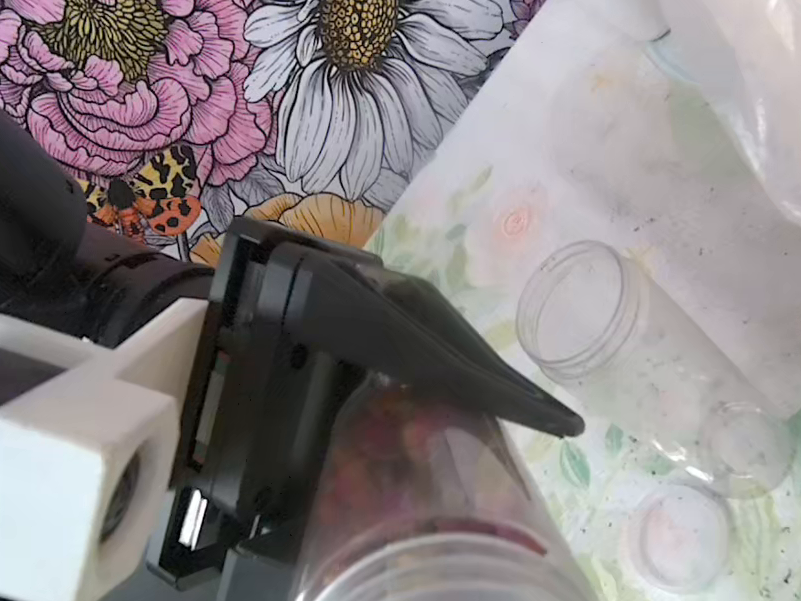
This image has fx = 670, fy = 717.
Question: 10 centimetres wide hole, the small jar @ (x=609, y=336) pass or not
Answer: yes

